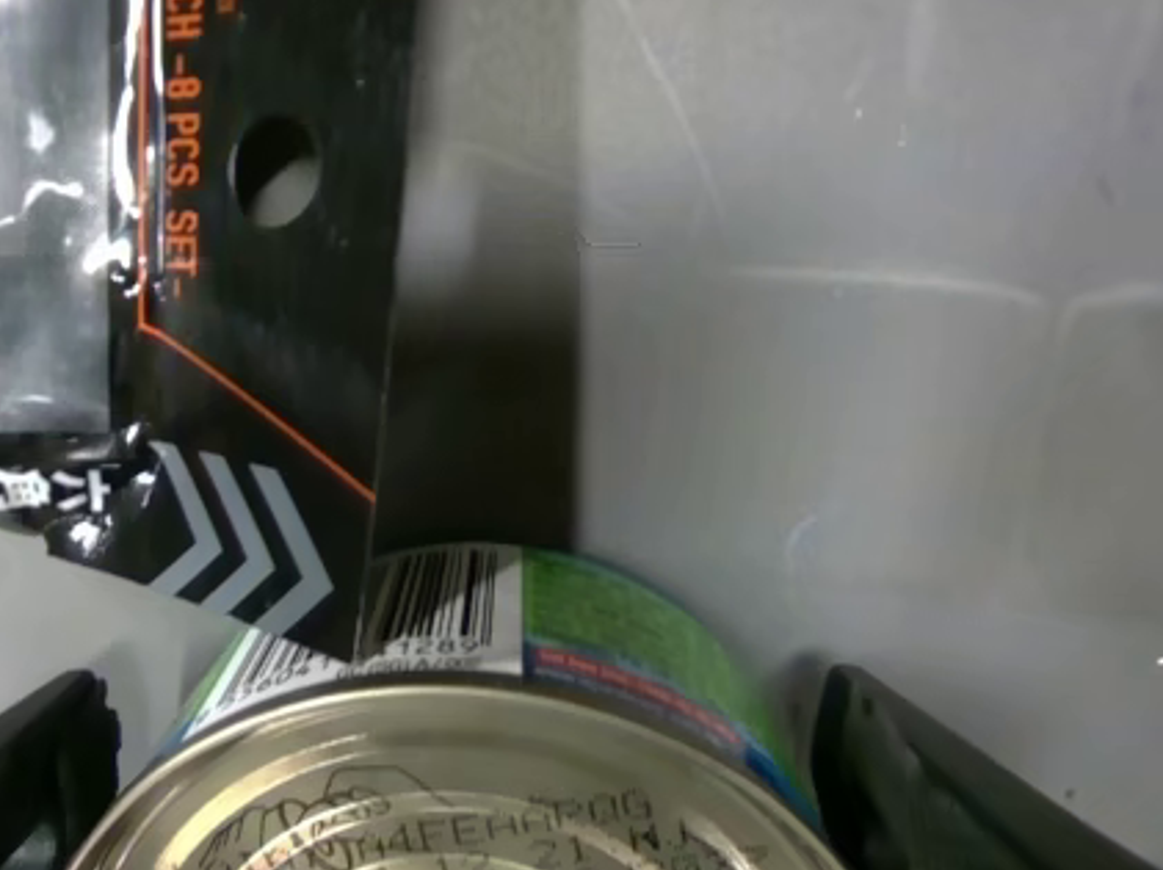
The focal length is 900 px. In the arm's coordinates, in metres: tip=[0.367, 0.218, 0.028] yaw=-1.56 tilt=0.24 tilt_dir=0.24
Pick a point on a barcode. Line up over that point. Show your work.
Barcode: at (437, 595)
Where the gripper would land: (456, 719)
Error right in the picture ≈ -0.001 m
Error up in the picture ≈ 0.016 m
Picture right, in the arm's axes = (cos(yaw), sin(yaw)) = (cos(-1.56), sin(-1.56)) = (0.011, -1.000)
Picture up, in the arm's axes = (-sin(yaw), cos(yaw)) = (1.000, 0.011)
Move = error right × picture right + error up × picture up = -0.001 × (0.011, -1.000) + 0.016 × (1.000, 0.011) = (0.016, 0.001) m
New position = tip + move = (0.367, 0.218) + (0.016, 0.001) = (0.383, 0.219) m
Distance to move = √(0.016² + 0.001²) = 0.016 m
Lined up before the move (within 0.02 m)? 0.016 < 0.02, so yes
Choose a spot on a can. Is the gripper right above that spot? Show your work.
Can: at (534, 758)
Where the gripper would land: (456, 719)
Error right in the picture ≈ 0.008 m
Error up in the picture ≈ 0.010 m (as if seen from straight overhead; perspective puts the point's pixel below the landing spot)
Picture right, in the arm's axes = (cos(yaw), sin(yaw)) = (cos(-1.56), sin(-1.56)) = (0.011, -1.000)
Picture up, in the arm's axes = (-sin(yaw), cos(yaw)) = (1.000, 0.011)
Move = error right × picture right + error up × picture up = 0.008 × (0.011, -1.000) + 0.010 × (1.000, 0.011) = (0.010, -0.008) m
New position = tip + move = (0.367, 0.218) + (0.010, -0.008) = (0.377, 0.210) m
Distance to move = √(0.010² + (-0.008)²) = 0.013 m
Lined up (within 0.02 m)? 0.013 < 0.02, so yes
